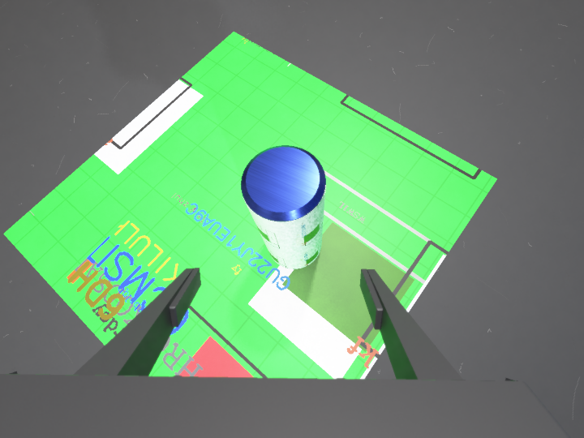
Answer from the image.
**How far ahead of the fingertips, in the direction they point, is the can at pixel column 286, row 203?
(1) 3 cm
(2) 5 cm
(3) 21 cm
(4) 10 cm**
(2)

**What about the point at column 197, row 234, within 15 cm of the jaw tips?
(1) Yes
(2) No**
(2)

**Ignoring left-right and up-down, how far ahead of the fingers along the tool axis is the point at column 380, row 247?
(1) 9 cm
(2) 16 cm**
(2)

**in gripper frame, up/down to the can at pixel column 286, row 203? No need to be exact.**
2 cm up

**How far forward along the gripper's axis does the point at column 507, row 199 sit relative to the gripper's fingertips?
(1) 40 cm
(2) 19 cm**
(2)

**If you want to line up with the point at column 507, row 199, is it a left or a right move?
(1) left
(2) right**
(2)

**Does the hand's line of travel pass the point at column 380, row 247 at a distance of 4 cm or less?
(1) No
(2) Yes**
(1)

